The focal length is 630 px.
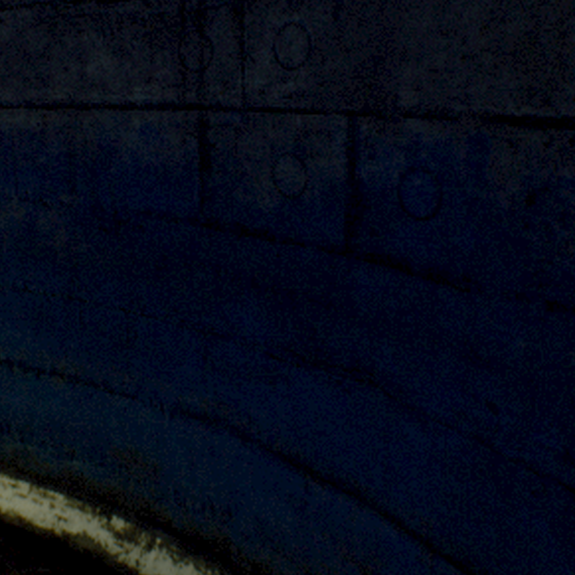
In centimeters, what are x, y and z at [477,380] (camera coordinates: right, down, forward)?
(37, 17, 142)

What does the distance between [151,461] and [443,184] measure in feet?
4.70

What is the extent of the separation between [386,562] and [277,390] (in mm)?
477

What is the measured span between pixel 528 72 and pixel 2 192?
176 centimetres

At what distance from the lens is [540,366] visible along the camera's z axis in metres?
1.31

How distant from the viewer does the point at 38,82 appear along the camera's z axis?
76.9 inches

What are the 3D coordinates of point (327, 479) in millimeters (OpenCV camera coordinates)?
(87, 489, 1828)

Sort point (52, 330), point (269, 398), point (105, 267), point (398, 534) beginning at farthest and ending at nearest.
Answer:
point (52, 330) > point (105, 267) > point (269, 398) > point (398, 534)

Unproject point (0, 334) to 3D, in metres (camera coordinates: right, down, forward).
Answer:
(-1.11, 0.18, 2.36)

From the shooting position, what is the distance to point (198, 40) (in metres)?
1.66

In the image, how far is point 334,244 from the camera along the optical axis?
1.60 metres

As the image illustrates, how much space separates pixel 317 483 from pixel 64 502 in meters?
1.13

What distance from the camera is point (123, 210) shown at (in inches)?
77.7

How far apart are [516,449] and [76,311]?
1450mm

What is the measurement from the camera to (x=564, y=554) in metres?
1.38

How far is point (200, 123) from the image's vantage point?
68.6 inches

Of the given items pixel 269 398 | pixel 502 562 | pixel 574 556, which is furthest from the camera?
pixel 269 398

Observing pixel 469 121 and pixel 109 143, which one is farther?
pixel 109 143

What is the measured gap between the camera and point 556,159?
117 centimetres

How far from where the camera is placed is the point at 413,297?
1.48m

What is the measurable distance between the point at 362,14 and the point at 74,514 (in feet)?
6.65

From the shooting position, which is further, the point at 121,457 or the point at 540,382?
the point at 121,457

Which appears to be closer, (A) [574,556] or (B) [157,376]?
(A) [574,556]
